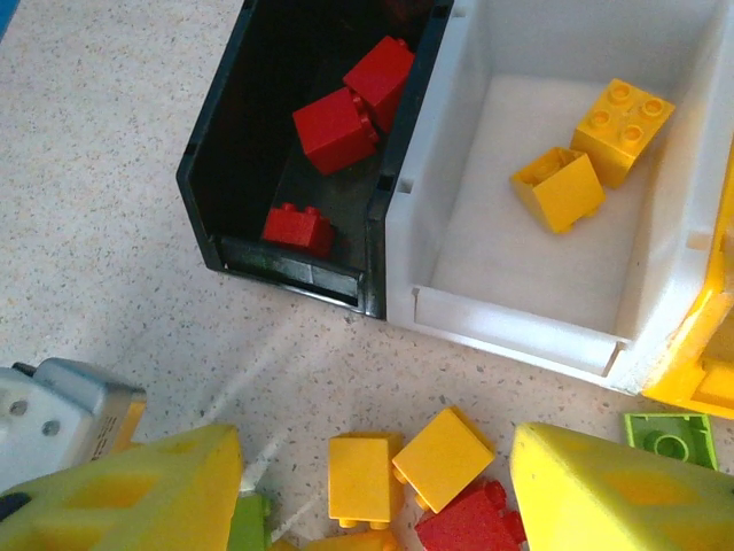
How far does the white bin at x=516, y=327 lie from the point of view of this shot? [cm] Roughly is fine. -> 21
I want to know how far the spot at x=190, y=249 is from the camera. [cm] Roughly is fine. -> 32
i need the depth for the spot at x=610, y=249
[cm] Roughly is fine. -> 24
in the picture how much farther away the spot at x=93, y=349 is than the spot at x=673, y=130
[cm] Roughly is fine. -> 12
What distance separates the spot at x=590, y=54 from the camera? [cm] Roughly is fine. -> 24
